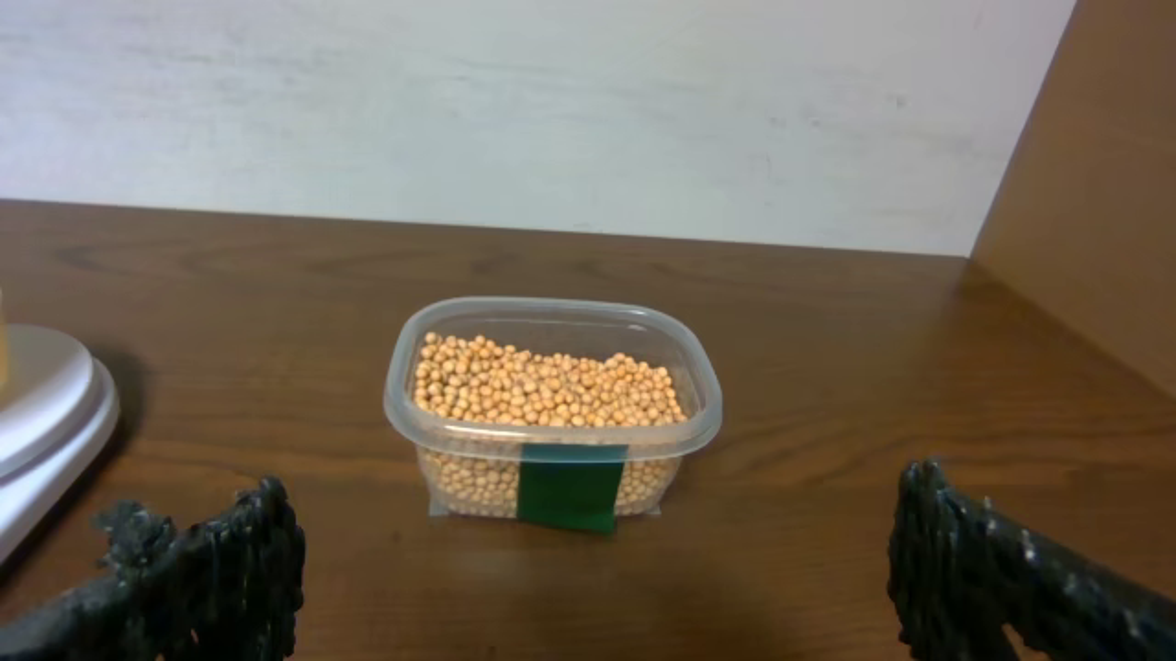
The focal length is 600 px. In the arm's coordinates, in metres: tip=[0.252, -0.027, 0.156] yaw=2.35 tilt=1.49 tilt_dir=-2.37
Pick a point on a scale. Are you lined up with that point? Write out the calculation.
Scale: at (59, 395)
Where the gripper would land if it went straight down: below the picture
Error right in the picture ≈ -0.248 m
Error up in the picture ≈ 0.170 m
Picture right, in the arm's axes = (cos(yaw), sin(yaw)) = (cos(2.35), sin(2.35)) = (-0.703, 0.711)
Picture up, in the arm's axes = (-sin(yaw), cos(yaw)) = (-0.711, -0.703)
Move = error right · picture right + error up · picture up = -0.248 · (-0.703, 0.711) + 0.170 · (-0.711, -0.703) = (0.053, -0.296) m
New position = tip + move = (0.252, -0.027) + (0.053, -0.296) = (0.305, -0.323) m
Distance to move = √(0.053² + (-0.296)²) = 0.301 m
Lined up (within 0.02 m)? 0.301 ≥ 0.02, so no
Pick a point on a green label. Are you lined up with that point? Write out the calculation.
Green label: at (565, 489)
Where the gripper would land if it went straight down: below the picture
Error right in the picture ≈ 0.003 m
Error up in the picture ≈ 0.139 m
Picture right, in the arm's axes = (cos(yaw), sin(yaw)) = (cos(2.35), sin(2.35)) = (-0.703, 0.711)
Picture up, in the arm's axes = (-sin(yaw), cos(yaw)) = (-0.711, -0.703)
Move = error right · picture right + error up · picture up = 0.003 · (-0.703, 0.711) + 0.139 · (-0.711, -0.703) = (-0.101, -0.096) m
New position = tip + move = (0.252, -0.027) + (-0.101, -0.096) = (0.151, -0.123) m
Distance to move = √((-0.101)² + (-0.096)²) = 0.139 m
Lined up (within 0.02 m)? 0.139 ≥ 0.02, so no
